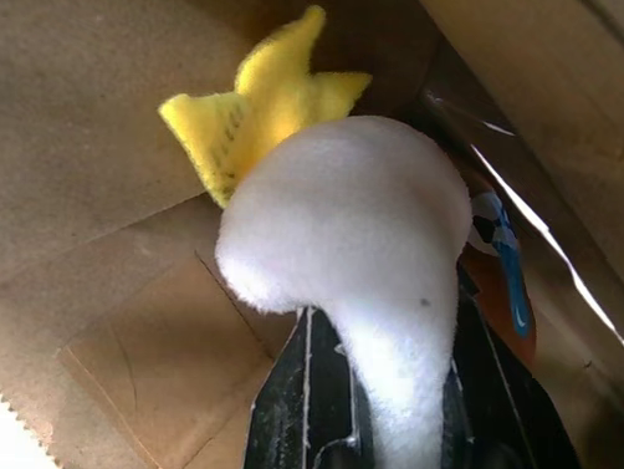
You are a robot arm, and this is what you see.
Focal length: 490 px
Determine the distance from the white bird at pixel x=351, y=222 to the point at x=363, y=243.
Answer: 0.3 centimetres
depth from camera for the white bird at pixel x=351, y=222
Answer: 6.5 centimetres
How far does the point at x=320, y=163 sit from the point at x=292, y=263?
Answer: 1.5 centimetres
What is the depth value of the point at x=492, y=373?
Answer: 6.6 centimetres
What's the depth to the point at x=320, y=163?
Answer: 7.2 centimetres
